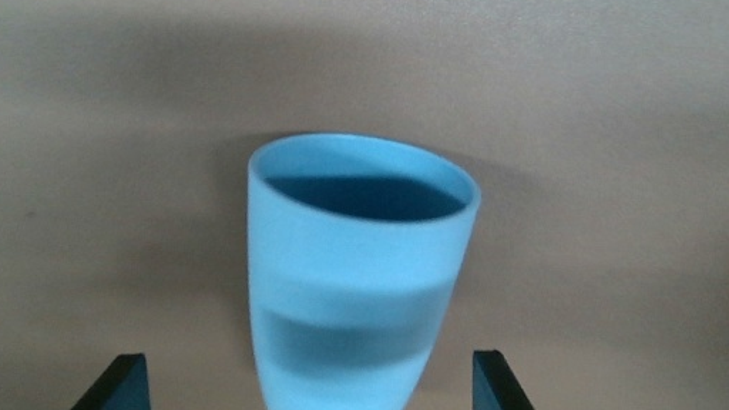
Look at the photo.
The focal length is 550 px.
How far left/right, up/down and in/out from the fingertips is the cup? Answer in m. right 0.009 metres, up 0.002 metres, forward 0.017 metres
